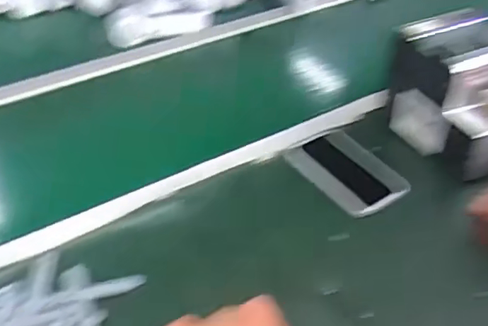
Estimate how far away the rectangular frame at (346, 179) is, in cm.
73.3
